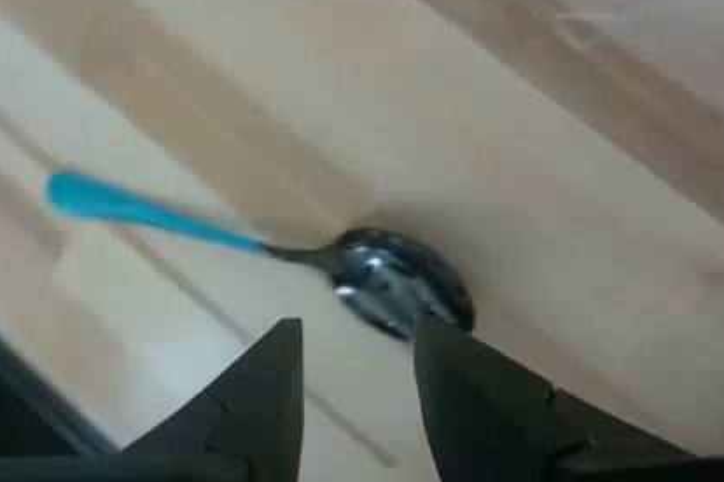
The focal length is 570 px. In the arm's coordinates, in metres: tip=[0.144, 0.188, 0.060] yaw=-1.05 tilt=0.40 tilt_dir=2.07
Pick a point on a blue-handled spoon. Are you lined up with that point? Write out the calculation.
Blue-handled spoon: at (396, 282)
Going straight down, the gripper lands at: (439, 215)
Error right in the image: about -0.010 m
Error up in the image: about -0.022 m
Image right, in the arm's axes = (cos(yaw), sin(yaw)) = (cos(-1.05), sin(-1.05)) = (0.498, -0.867)
Image up, in the arm's axes = (-sin(yaw), cos(yaw)) = (0.867, 0.498)
Move = error right * image right + error up * image up = -0.010 * (0.498, -0.867) + (-0.022) * (0.867, 0.498) = (-0.024, -0.002) m
Goal = tip + move = (0.144, 0.188) + (-0.024, -0.002) = (0.120, 0.186) m
Distance to move = sqrt((-0.024)^2 + (-0.002)^2) = 0.024 m
Lined up (within 0.02 m)? 0.024 >= 0.02, so no
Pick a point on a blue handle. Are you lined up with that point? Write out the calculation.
Blue handle: at (84, 196)
Going straight down, the gripper lands at: (439, 215)
Error right in the image: about -0.145 m
Error up in the image: about -0.009 m (measured parallel to the ground, though from here the point appears above the landing spot)
Image right, in the arm's axes = (cos(yaw), sin(yaw)) = (cos(-1.05), sin(-1.05)) = (0.498, -0.867)
Image up, in the arm's axes = (-sin(yaw), cos(yaw)) = (0.867, 0.498)
Move = error right * image right + error up * image up = -0.145 * (0.498, -0.867) + (-0.009) * (0.867, 0.498) = (-0.080, 0.121) m
Goal = tip + move = (0.144, 0.188) + (-0.080, 0.121) = (0.064, 0.309) m
Distance to move = sqrt((-0.080)^2 + 0.121^2) = 0.145 m
Lined up (within 0.02 m)? 0.145 >= 0.02, so no
